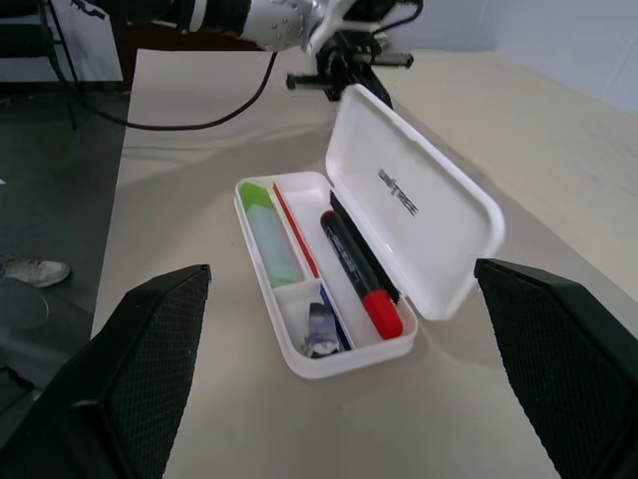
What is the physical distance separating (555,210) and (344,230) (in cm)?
25.7

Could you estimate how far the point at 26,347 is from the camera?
39.7cm

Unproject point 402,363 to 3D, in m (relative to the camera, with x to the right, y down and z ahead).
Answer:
(0.058, 0.082, 0.257)

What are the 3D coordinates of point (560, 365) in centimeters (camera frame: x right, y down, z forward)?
(4.4, 2.2, 6.9)

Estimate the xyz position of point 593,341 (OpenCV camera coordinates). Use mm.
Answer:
(45, 17, 62)

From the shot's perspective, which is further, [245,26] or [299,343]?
[245,26]

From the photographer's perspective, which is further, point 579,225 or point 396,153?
point 579,225

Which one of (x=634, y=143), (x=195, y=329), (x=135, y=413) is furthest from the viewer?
(x=634, y=143)

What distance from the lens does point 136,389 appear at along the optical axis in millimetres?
61

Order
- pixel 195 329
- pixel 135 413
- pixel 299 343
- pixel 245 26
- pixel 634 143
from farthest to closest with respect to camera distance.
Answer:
pixel 634 143, pixel 245 26, pixel 299 343, pixel 195 329, pixel 135 413

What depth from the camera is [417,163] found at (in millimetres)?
269

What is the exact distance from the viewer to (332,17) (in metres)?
0.353

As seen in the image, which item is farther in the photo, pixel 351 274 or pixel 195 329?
pixel 351 274

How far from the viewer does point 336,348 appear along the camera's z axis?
0.824ft

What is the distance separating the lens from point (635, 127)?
23.97 inches

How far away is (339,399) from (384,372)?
0.035 meters

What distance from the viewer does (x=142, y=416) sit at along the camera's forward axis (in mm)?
63

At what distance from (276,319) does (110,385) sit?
0.708 feet

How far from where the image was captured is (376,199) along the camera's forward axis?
31.8cm

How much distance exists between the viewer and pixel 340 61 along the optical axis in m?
0.360

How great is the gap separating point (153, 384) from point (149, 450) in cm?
1.0

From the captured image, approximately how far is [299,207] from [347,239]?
78mm

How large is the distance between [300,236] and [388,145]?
10.4 centimetres
